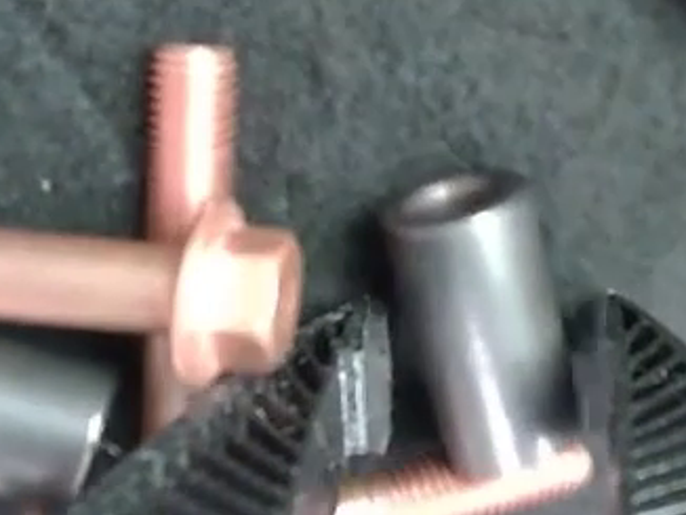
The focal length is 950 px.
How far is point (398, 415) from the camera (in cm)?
12.6
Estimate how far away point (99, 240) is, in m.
0.109
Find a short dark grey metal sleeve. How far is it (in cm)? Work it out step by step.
Position in the image: (485, 347)
Opposite edges: (449, 175), (512, 471)
Apparent size = √((512 - 449)² + (471 - 175)²) = 303 px
Physical size ≈ 3.7 cm
Depth = focal length · physical size / apparent size = 950 · 3.7 / 303 = 11.6 cm
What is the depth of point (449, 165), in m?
0.121
